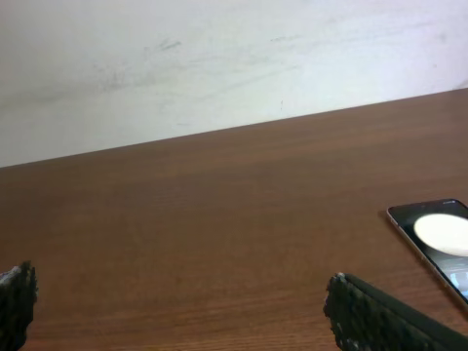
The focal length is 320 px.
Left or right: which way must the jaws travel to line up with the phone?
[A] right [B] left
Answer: A
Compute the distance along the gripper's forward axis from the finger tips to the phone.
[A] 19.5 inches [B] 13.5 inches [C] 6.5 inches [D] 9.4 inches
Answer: C
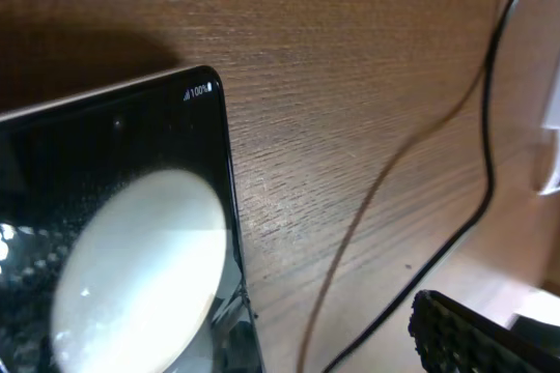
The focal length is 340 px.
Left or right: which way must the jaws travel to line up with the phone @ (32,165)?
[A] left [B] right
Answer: A
